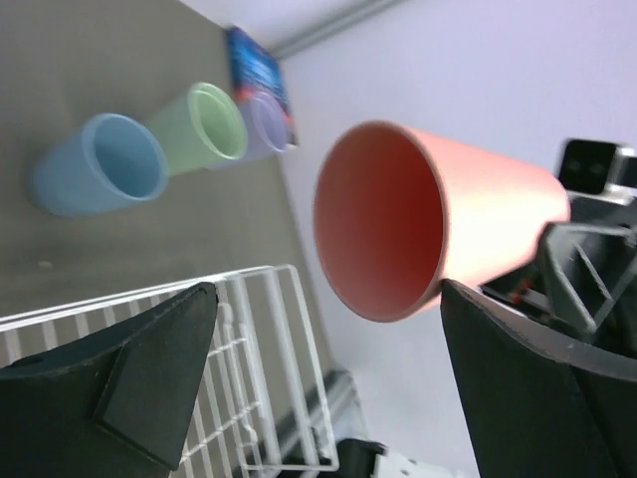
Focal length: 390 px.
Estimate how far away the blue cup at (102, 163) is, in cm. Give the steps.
Physical size ≈ 12.1 cm
Endpoints: (31, 184), (160, 147)
Apparent size = √((160 - 31)² + (184 - 147)²) = 134 px
Depth = focal length × physical size / apparent size = 390 × 12.1 / 134 = 35.2 cm
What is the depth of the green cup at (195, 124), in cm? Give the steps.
Physical size ≈ 8.0 cm
Endpoints: (181, 95), (215, 165)
Apparent size = √((215 - 181)² + (165 - 95)²) = 78 px
Depth = focal length × physical size / apparent size = 390 × 8.0 / 78 = 40.0 cm
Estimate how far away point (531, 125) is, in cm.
67.8
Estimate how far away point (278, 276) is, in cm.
71.5
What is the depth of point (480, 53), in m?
0.703
